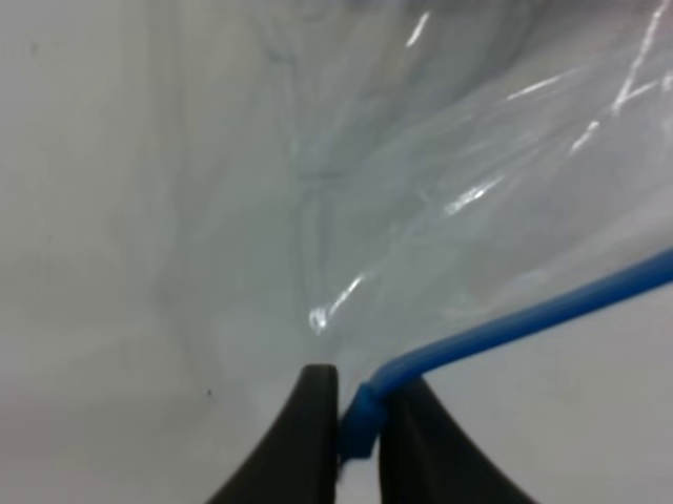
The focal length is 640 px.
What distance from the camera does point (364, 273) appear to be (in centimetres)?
17.8

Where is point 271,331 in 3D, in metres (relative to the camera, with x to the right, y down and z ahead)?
(-0.020, 0.021, 0.180)

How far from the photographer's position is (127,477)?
0.185m

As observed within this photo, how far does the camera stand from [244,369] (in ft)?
0.593

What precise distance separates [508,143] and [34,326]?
14.0cm

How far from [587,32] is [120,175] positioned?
12.6cm

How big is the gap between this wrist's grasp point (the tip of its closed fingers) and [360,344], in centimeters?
5.7

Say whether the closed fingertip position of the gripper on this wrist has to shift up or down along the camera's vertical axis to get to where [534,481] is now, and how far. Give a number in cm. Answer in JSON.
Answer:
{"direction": "down", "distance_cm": 3.0}

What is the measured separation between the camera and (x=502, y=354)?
6.86 inches

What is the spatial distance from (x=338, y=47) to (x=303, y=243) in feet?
0.172

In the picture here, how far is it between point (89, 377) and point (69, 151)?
2.54 inches

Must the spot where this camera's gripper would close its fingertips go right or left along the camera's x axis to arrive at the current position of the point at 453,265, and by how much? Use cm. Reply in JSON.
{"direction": "right", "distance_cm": 2.7}

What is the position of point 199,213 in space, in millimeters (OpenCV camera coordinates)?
(-40, -12, 176)

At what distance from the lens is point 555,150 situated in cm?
16.7

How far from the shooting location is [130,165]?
0.562 feet

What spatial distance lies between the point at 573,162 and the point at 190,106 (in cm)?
10.1

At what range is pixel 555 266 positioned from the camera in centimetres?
17.2

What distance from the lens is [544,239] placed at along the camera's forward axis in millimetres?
170

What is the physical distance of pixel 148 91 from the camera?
0.167 m

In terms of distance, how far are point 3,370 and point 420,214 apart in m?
0.127

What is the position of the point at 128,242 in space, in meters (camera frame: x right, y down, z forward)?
(-0.059, -0.004, 0.177)

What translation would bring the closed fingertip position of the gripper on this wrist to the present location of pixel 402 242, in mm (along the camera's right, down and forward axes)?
(13, -34, 51)
